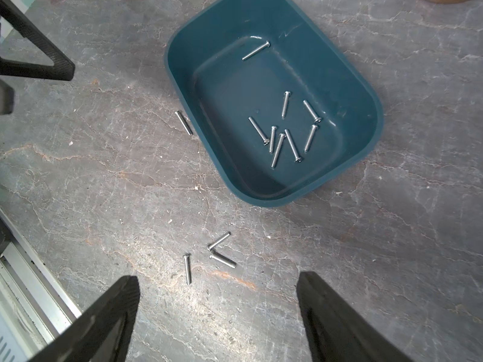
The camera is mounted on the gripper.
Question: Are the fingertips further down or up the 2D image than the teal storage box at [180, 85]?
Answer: The fingertips are further down in the 2D image.

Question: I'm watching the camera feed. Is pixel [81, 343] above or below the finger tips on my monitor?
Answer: In the 2D image, pixel [81, 343] is below the finger tips.

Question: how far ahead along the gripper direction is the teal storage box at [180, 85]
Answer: Something like 220 millimeters.

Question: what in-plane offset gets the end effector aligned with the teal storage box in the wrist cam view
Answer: Shift 52 millimeters left and 68 millimeters up.

